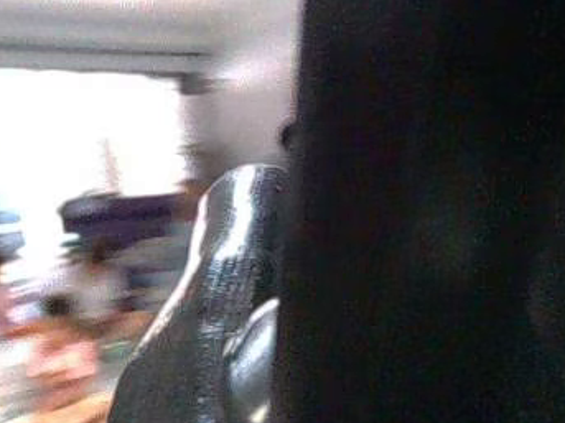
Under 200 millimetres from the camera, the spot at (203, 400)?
Yes.
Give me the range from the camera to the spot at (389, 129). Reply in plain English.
The distance from the camera to the spot at (389, 129) is 66 millimetres.
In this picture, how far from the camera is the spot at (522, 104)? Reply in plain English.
The depth of the spot at (522, 104) is 57 millimetres.
